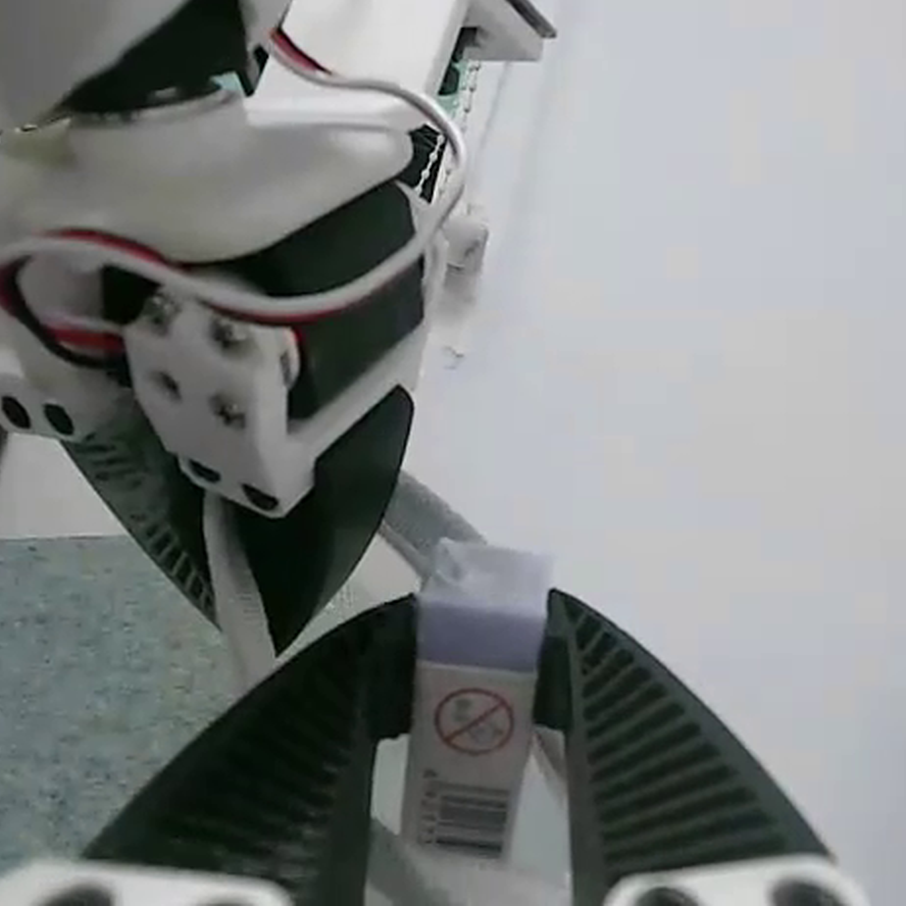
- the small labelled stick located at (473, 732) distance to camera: 12 centimetres
